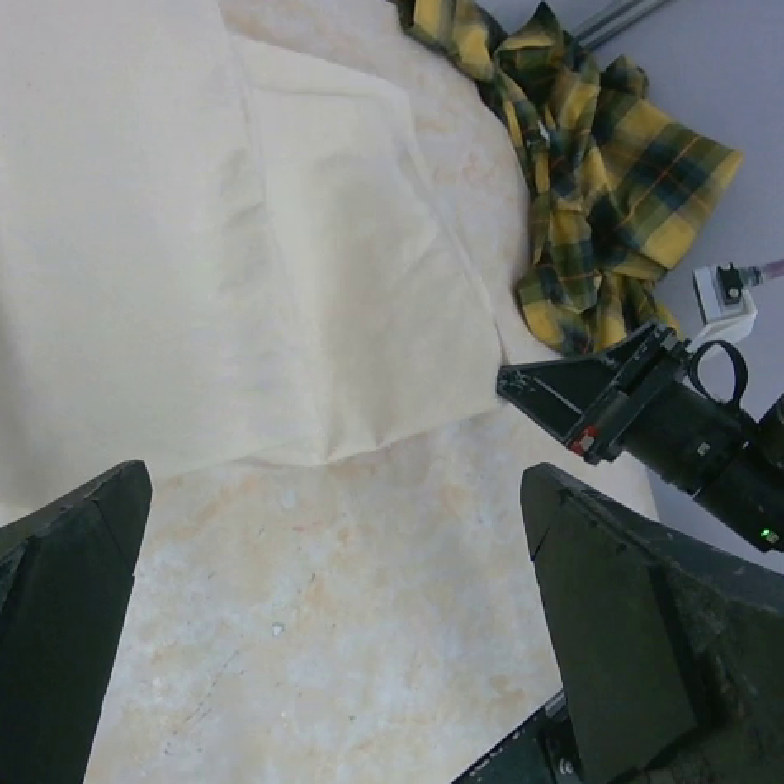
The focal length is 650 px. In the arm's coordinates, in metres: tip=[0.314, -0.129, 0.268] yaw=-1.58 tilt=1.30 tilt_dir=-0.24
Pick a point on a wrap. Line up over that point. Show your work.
Wrap: pixel (127, 217)
Where the gripper would land: (46, 561)
Error right in the image ≈ -0.003 m
Error up in the image ≈ 0.170 m
Image right, in the arm's axes = (cos(yaw), sin(yaw)) = (cos(-1.58), sin(-1.58)) = (-0.009, -1.000)
Image up, in the arm's axes = (-sin(yaw), cos(yaw)) = (1.000, -0.009)
Move = error right · image right + error up · image up = -0.003 · (-0.009, -1.000) + 0.170 · (1.000, -0.009) = (0.170, 0.001) m
Goal = tip + move = (0.314, -0.129) + (0.170, 0.001) = (0.484, -0.128) m
Distance to move = √(0.170² + 0.001²) = 0.170 m
Already lined up (within 0.02 m)? 0.170 ≥ 0.02, so no
